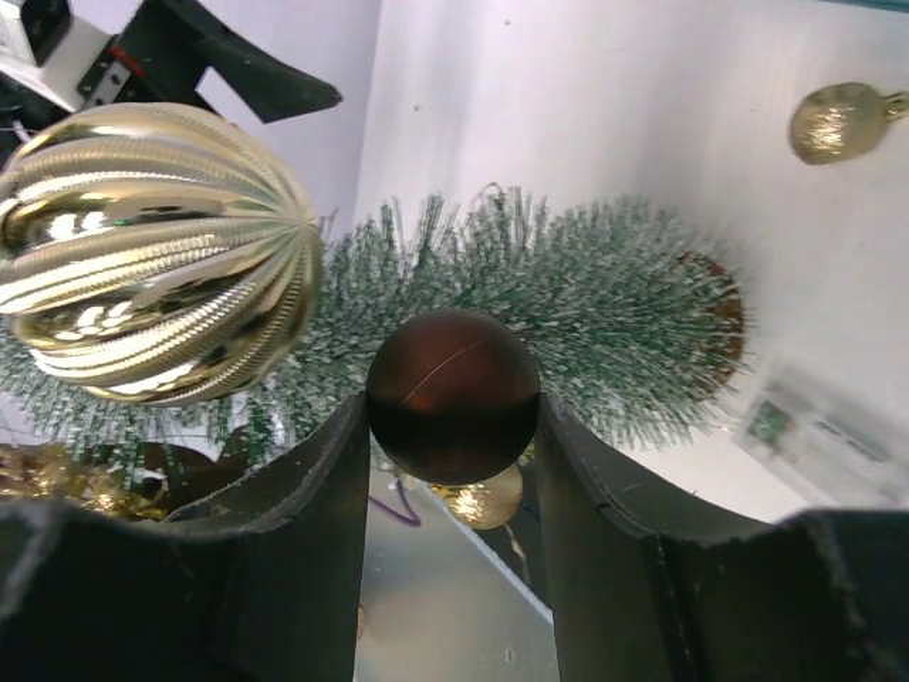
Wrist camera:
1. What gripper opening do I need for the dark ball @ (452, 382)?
0.043 m
